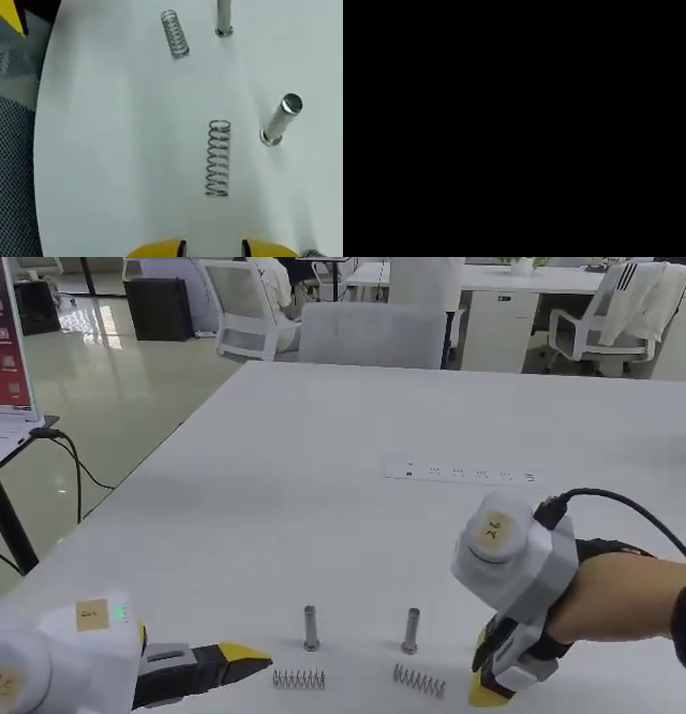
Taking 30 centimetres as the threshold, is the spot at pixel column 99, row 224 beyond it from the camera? no
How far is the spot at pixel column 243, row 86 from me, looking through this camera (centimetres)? 17.7
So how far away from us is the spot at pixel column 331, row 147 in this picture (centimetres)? 14.5
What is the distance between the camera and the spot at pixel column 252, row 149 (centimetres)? 15.9
